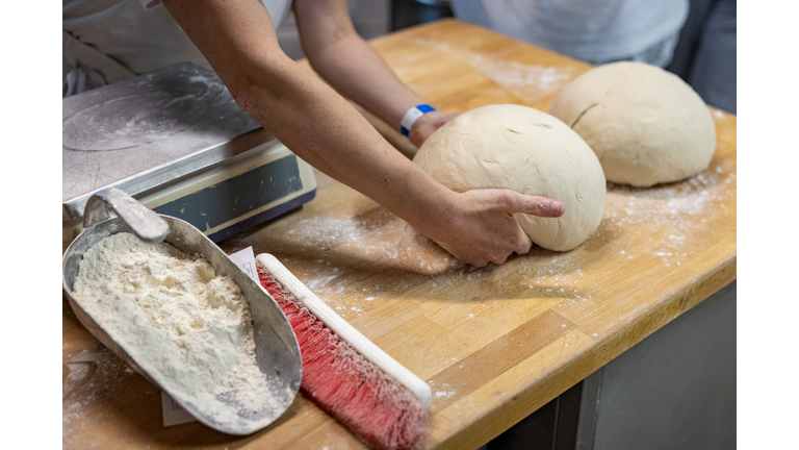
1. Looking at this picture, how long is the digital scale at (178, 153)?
318 mm
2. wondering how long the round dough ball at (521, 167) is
228 mm
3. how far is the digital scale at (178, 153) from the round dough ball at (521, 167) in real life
413 mm
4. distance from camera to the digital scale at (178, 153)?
932 mm
